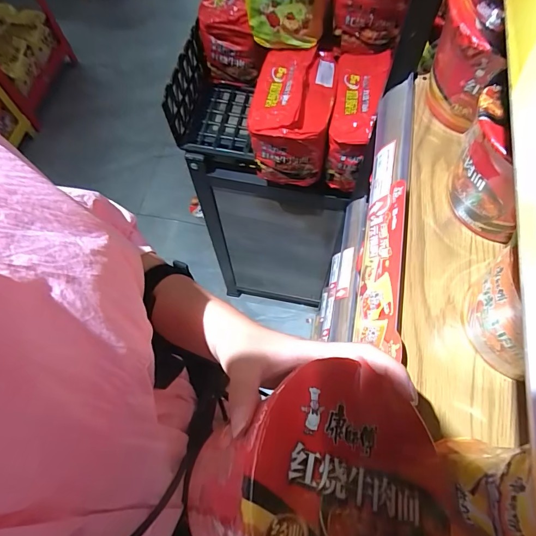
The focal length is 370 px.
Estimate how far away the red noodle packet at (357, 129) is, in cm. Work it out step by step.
Edges: (368, 53), (330, 188)
True size ≈ 25.6 cm
Apparent size = √((368 - 330)² + (188 - 53)²) = 140 px
Distance from the camera = focal length × true size / apparent size = 370 × 25.6 / 140 = 67.7 cm
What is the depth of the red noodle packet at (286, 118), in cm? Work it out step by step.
Edges: (301, 50), (278, 183)
True size ≈ 24.8 cm
Apparent size = √((301 - 278)² + (183 - 50)²) = 135 px
Distance from the camera = focal length × true size / apparent size = 370 × 24.8 / 135 = 68.0 cm
